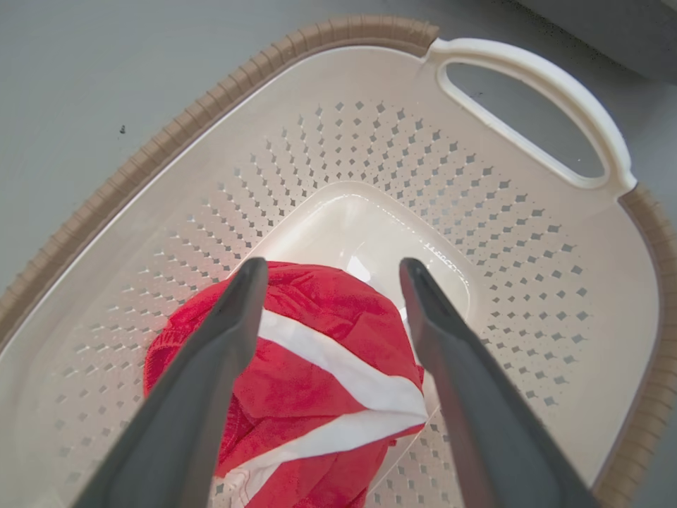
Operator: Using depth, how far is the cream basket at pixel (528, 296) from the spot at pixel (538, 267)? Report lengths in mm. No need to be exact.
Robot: 25 millimetres.
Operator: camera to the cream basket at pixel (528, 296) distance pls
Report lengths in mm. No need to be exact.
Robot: 233 millimetres.
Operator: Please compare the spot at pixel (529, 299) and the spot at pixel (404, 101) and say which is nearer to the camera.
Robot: The spot at pixel (404, 101).
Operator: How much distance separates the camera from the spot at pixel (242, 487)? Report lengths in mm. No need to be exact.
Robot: 232 millimetres.
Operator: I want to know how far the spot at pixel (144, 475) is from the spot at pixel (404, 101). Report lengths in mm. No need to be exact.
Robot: 199 millimetres.
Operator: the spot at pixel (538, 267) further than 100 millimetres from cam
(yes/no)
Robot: Yes.
